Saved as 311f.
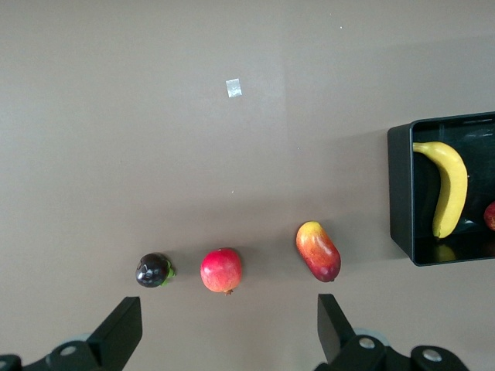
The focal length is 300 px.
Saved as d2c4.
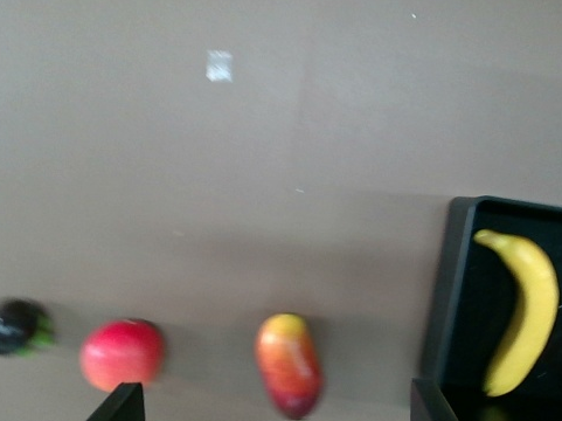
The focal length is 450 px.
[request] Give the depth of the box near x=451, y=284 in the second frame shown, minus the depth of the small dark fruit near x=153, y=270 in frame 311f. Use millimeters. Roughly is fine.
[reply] -107
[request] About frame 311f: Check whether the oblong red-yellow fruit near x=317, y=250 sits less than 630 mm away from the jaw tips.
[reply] Yep.
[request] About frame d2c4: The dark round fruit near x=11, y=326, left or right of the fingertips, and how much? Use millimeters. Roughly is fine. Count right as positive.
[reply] -310
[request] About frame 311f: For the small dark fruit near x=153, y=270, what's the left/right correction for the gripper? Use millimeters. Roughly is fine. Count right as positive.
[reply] -166
